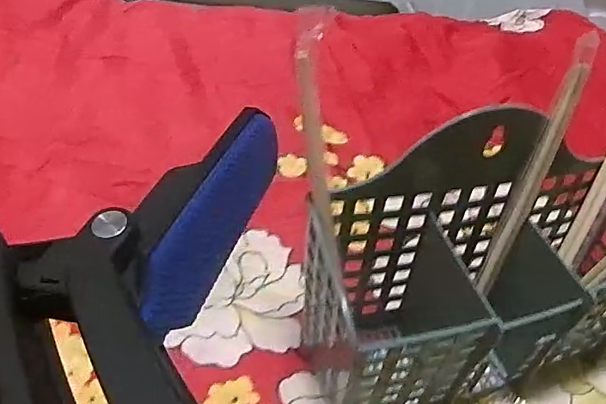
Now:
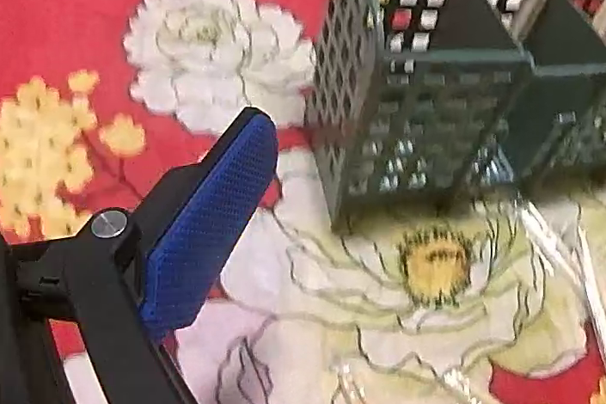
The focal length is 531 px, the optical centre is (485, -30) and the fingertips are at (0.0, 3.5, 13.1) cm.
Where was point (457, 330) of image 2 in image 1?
out of view
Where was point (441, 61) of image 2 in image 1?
[412, 341]
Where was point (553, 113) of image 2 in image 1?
[533, 338]
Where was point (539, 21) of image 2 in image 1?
[508, 261]
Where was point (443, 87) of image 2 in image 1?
[420, 352]
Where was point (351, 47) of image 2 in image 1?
[333, 305]
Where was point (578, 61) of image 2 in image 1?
[547, 307]
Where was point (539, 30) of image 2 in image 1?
[508, 272]
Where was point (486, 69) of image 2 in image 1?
[457, 336]
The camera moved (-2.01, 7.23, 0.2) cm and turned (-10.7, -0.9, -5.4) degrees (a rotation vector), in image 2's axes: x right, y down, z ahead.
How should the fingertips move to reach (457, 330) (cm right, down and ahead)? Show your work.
Same point in image 1: out of view, so can't triangulate
Depth by eye ≈ 19.0 cm
Right of the camera ≈ -1.2 cm
Down from the camera ≈ 15.5 cm
Offset = (right, down, depth) − fingertips = (-1.2, 15.5, 19.0) − (0.0, 3.5, 13.1) = (-1.2, 12.0, 5.9) cm
Between the fingers? no
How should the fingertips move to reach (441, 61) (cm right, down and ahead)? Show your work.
Same point in image 1: (412, 341)
Lens distortion: too large to triangulate
Depth by eye ≈ 18.2 cm
Right of the camera = (x − centre x) × depth / focal length = (441 − 485) × 18.2 / 531 = -1.5 cm
Down from the camera = (y − centre y) × depth / focal length = (61 − (-30)) × 18.2 / 531 = 3.1 cm
Offset = (right, down, depth) − fingertips = (-1.5, 3.1, 18.2) − (0.0, 3.5, 13.1) = (-1.5, -0.4, 5.1) cm
Between the fingers? no
